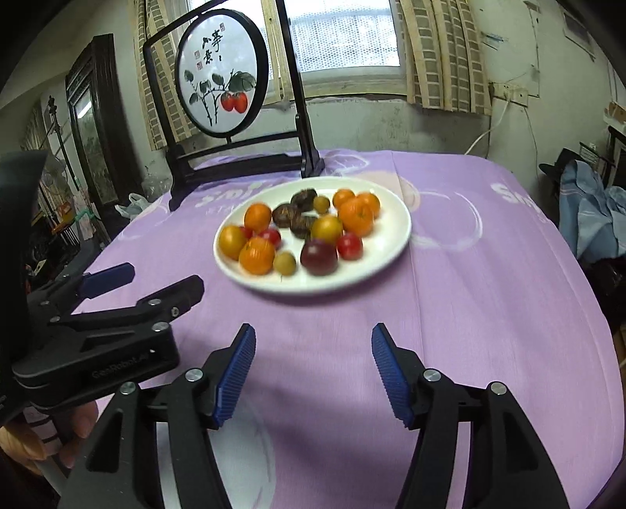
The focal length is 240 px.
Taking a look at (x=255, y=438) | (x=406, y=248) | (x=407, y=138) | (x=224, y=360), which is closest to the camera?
(x=224, y=360)

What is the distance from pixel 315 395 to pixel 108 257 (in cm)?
51.9

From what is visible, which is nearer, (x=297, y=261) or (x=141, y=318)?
(x=141, y=318)

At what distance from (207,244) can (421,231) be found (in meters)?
0.312

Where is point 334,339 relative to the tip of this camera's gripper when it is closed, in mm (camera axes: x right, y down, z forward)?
(17, 29, 82)

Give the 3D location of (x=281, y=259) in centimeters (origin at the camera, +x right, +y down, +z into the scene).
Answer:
(-3.6, -0.8, 25.8)

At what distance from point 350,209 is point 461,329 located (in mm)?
184

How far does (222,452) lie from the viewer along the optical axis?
0.141 meters

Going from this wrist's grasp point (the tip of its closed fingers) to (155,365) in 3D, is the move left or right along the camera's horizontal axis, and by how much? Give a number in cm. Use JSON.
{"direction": "left", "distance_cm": 6.9}

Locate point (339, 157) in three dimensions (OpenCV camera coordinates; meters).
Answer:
(0.058, -0.253, 0.520)

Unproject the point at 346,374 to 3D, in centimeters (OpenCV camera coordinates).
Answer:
(2.6, 8.9, 18.4)

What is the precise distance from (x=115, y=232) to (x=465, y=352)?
213.5 centimetres

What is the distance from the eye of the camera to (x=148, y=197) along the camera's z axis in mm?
1291

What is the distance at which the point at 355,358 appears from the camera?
0.194 meters

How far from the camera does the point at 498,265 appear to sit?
0.735 ft

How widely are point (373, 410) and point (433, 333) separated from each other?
3.40 inches

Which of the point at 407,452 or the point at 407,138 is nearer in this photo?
the point at 407,452

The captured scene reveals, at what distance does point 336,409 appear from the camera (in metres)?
0.163

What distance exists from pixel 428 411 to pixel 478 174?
493 mm

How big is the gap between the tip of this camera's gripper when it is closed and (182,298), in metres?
0.078

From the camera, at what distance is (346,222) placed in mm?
286

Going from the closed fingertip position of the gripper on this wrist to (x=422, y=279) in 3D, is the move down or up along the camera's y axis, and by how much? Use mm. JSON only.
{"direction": "up", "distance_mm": 23}

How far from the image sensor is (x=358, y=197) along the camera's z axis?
0.313 metres

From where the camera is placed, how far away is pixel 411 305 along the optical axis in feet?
0.722

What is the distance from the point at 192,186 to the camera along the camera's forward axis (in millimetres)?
559

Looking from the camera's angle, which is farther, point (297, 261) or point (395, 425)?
point (297, 261)

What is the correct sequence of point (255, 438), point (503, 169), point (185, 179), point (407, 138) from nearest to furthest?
point (255, 438)
point (503, 169)
point (185, 179)
point (407, 138)
